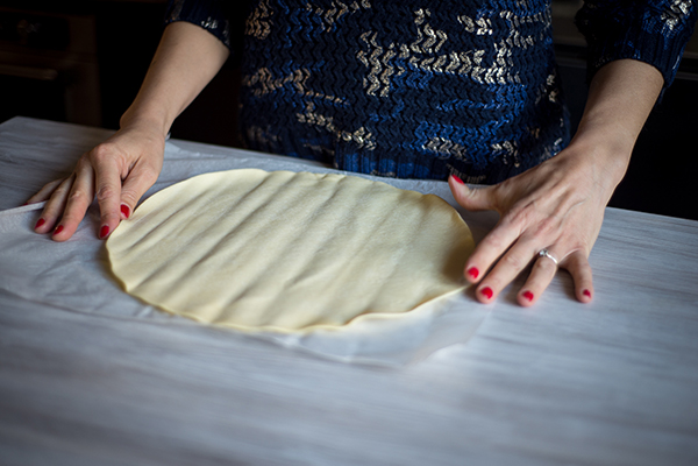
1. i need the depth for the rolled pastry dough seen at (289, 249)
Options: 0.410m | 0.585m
0.585m
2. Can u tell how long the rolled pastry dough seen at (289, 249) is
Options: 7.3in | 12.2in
12.2in
